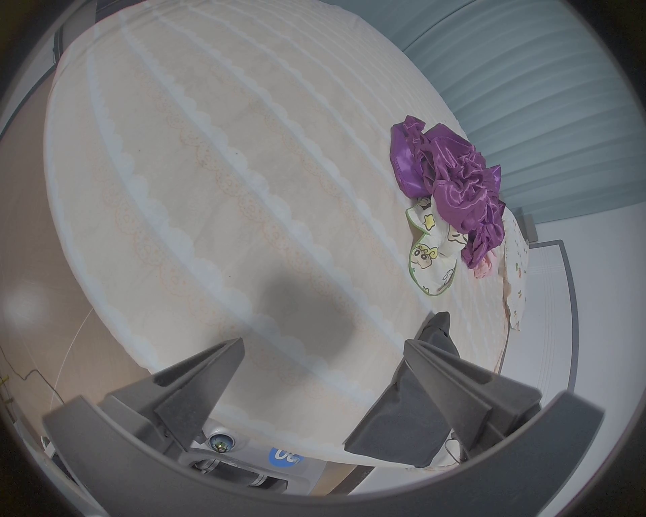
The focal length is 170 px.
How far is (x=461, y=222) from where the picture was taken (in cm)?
17.5

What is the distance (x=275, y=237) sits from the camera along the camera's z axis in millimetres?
136

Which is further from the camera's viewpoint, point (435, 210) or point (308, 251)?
point (435, 210)

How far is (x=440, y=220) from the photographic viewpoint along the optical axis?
0.193 meters

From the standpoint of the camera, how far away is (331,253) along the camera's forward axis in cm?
16.0

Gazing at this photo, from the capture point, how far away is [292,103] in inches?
6.24

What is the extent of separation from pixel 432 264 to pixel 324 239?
6.63 inches

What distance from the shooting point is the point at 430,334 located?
200mm

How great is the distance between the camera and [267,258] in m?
0.131

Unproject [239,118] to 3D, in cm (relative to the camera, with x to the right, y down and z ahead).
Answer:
(-7.8, -13.2, 12.8)

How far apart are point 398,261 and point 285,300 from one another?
14.6 cm

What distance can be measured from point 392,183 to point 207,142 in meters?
0.222

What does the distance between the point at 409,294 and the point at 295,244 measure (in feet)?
0.536

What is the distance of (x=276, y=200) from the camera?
5.50 inches

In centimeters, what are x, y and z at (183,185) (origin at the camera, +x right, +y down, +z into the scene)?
(-10.3, -5.4, 10.3)

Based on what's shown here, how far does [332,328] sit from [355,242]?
0.283ft

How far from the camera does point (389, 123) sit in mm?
249

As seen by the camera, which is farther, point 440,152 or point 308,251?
point 440,152

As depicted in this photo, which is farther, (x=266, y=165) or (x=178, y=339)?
(x=266, y=165)

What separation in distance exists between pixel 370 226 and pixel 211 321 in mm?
175

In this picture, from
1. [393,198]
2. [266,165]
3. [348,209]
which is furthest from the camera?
[393,198]

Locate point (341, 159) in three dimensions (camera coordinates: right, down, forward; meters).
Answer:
(0.022, -0.112, 0.181)

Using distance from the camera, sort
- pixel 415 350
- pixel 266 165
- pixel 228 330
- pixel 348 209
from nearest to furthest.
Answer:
pixel 415 350 → pixel 228 330 → pixel 266 165 → pixel 348 209
